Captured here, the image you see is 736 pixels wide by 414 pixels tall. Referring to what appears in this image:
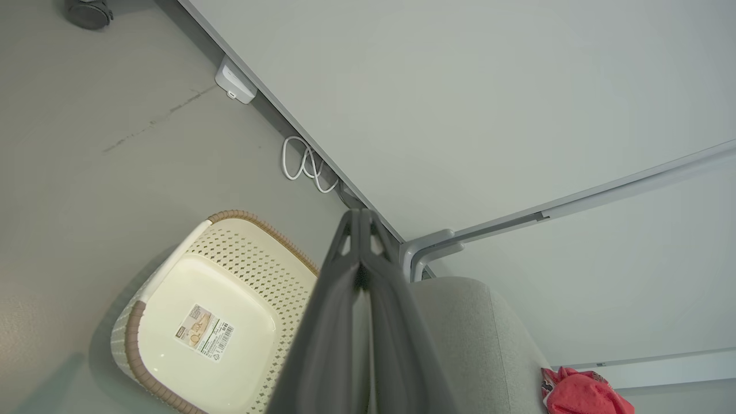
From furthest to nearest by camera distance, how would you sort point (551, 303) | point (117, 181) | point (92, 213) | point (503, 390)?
point (551, 303), point (503, 390), point (117, 181), point (92, 213)

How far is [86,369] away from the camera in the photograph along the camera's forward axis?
31.5cm

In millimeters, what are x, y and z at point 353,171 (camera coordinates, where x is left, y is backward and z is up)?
(38, -795, 74)

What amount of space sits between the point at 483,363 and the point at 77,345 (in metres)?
0.61

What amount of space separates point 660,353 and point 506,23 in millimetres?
1611

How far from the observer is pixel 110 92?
454 mm

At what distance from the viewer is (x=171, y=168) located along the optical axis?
0.49 metres

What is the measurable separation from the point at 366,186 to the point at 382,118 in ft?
0.72

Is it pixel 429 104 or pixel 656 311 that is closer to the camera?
pixel 429 104

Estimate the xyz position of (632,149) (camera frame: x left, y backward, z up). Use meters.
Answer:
(-0.611, -0.623, 0.110)

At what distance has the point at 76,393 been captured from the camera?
30.0cm

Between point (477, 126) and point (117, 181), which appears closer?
point (117, 181)

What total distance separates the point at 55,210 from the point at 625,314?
5.299ft

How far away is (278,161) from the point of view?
2.355 feet

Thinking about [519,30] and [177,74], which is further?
[177,74]

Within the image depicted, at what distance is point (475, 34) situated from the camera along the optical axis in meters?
0.53

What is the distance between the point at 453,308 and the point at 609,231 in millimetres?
555

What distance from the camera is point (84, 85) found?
1.391 ft

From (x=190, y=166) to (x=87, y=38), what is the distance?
268 millimetres

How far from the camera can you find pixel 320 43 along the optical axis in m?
0.58

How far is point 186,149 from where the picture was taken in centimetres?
52.9

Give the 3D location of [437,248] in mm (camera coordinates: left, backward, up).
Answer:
(-243, -961, -173)

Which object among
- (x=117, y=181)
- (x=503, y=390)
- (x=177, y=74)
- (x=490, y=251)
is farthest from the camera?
(x=490, y=251)
